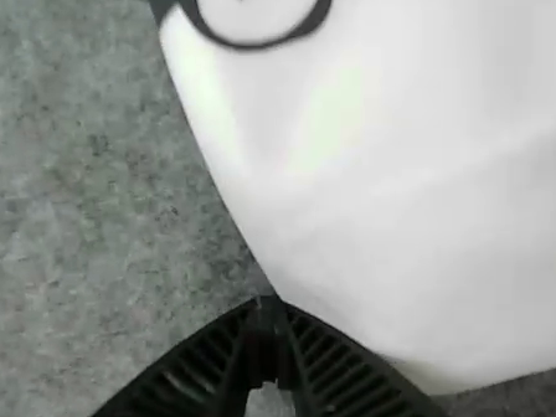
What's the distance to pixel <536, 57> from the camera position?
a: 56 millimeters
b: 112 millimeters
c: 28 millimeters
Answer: b
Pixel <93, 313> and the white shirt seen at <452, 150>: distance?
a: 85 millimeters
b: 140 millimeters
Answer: a
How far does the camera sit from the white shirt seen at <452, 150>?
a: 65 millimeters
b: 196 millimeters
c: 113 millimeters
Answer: c
